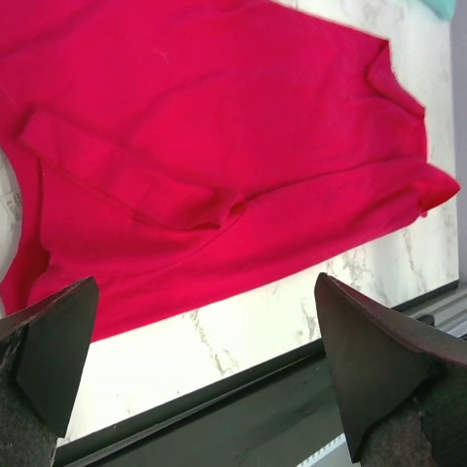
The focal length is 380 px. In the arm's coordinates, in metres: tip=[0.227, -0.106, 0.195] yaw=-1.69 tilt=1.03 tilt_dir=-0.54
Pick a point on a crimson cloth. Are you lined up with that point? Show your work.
Crimson cloth: pixel (201, 148)
Going straight down, the gripper lands at: (81, 264)
Offset right in the image ≈ 0.122 m
Offset up in the image ≈ 0.108 m
Image right, in the arm's axes = (cos(yaw), sin(yaw)) = (cos(-1.69), sin(-1.69)) = (-0.119, -0.993)
Image up, in the arm's axes = (-sin(yaw), cos(yaw)) = (0.993, -0.119)
Move = offset right × image right + offset up × image up = 0.122 × (-0.119, -0.993) + 0.108 × (0.993, -0.119) = (0.093, -0.134) m
New position = tip + move = (0.227, -0.106) + (0.093, -0.134) = (0.320, -0.240) m
Length of the move = √(0.093² + (-0.134)²) = 0.163 m
Lined up (within 0.02 m)? 0.163 ≥ 0.02, so no
